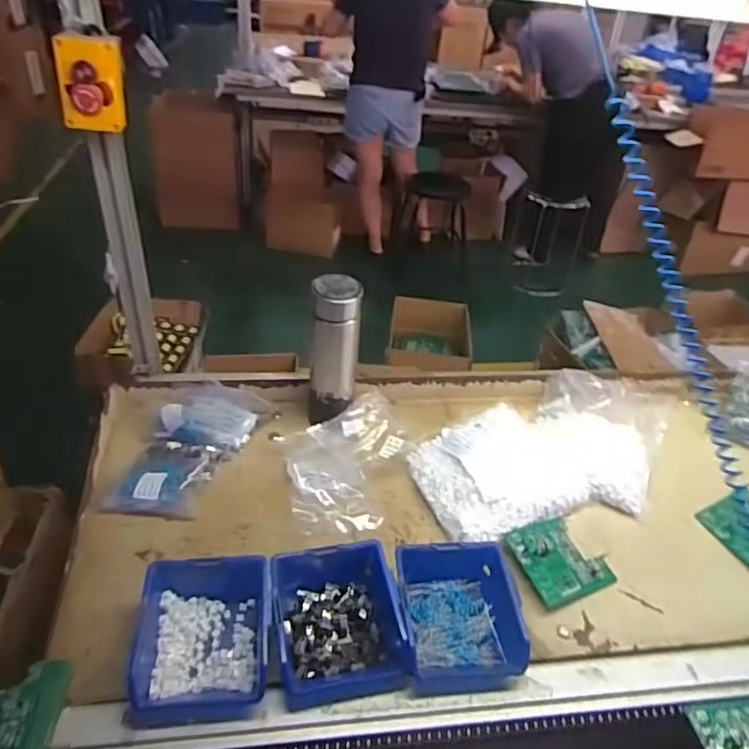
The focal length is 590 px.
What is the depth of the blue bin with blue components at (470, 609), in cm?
60.9
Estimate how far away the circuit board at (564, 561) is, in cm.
70.5
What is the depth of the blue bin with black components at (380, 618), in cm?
60.4
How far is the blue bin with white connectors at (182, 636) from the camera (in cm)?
57.8
